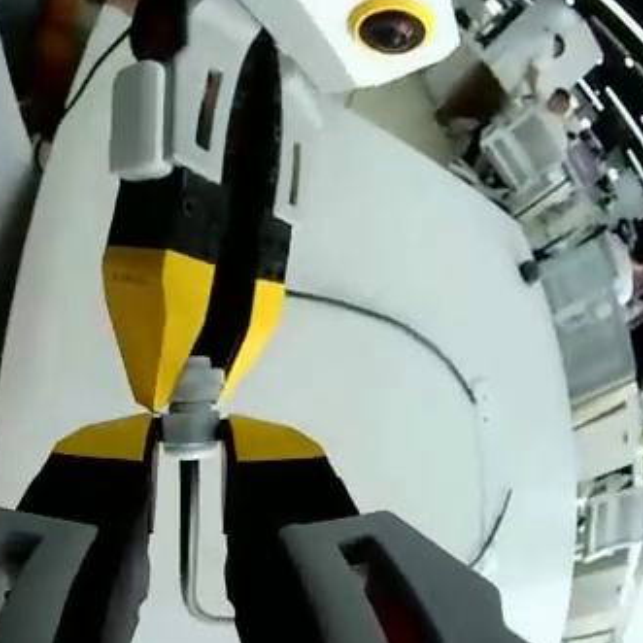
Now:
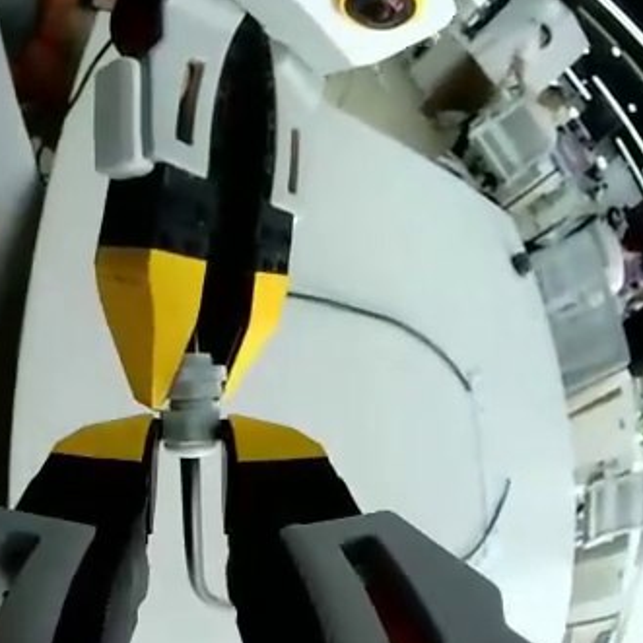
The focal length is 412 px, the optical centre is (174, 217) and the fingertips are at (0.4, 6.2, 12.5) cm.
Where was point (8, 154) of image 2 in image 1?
[3, 143]
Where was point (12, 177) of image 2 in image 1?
[7, 167]
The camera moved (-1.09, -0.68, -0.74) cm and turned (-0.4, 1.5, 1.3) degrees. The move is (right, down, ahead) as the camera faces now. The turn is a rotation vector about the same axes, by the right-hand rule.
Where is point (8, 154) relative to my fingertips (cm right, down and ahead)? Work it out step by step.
Match in image 1: (3, 143)
Lens distortion: large, but it has little effect on this depth
Corrected for the turn = (3, 143) rotated by (0.4, -1.5, -1.3) degrees = (-12, 143)
Disparity in x = -12 - 8 = -20 px
Pixels from centre = -12 - 174 = -186 px
Depth = (focal length · move right - pixels from centre · move ahead) / disparity = (412 · (-1.09) - (-186) · (-0.74)) / (-20) = (-449.08 - 137.64) / (-20) = -586.72 / (-20) = 29.3 cm
Right of the camera ≈ -12.7 cm
Down from the camera ≈ -4.8 cm
Offset = (right, down, depth) - fingertips = (-12.7, -4.8, 29.3) - (0.4, 6.2, 12.5) = (-13.1, -11.0, 16.8) cm
Between the fingers? no
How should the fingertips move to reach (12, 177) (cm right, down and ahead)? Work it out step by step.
Match in image 1: (7, 167)
Lens distortion: small
Corrected for the turn = (7, 167) rotated by (0.4, -1.5, -1.3) degrees = (-7, 167)
Disparity in x = -7 - 12 = -19 px
Pixels from centre = -7 - 174 = -181 px
Depth = (focal length · move right - pixels from centre · move ahead) / disparity = (412 · (-1.09) - (-181) · (-0.74)) / (-19) = (-449.08 - 133.94) / (-19) = -583.02 / (-19) = 30.7 cm
Right of the camera ≈ -12.8 cm
Down from the camera ≈ -3.1 cm
Offset = (right, down, depth) - fingertips = (-12.8, -3.1, 30.7) - (0.4, 6.2, 12.5) = (-13.2, -9.3, 18.2) cm
Between the fingers? no
